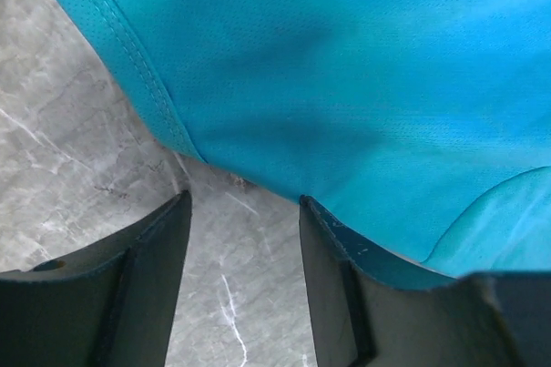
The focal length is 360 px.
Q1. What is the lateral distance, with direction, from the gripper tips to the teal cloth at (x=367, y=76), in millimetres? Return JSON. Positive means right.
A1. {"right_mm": 45}

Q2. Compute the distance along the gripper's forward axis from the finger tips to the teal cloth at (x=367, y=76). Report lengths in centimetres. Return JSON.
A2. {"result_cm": 2.5}

